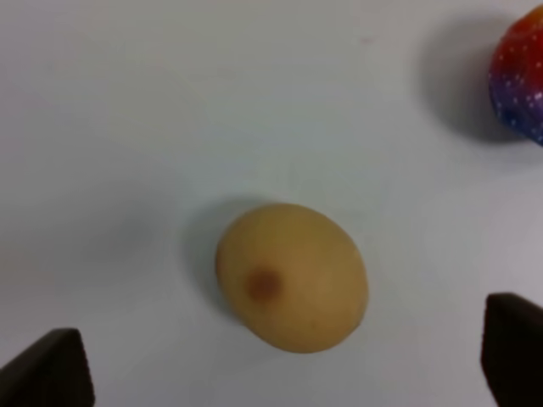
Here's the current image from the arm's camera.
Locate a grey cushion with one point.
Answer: This photo doesn't show any grey cushion.
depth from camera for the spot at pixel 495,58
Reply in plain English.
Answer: 250 millimeters or so.
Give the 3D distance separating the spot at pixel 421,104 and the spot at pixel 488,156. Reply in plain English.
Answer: Estimated: 46 millimeters.
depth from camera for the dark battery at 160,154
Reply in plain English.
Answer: No dark battery in view, so I can't say.
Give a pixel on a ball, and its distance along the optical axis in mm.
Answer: 290,275, 233 millimeters
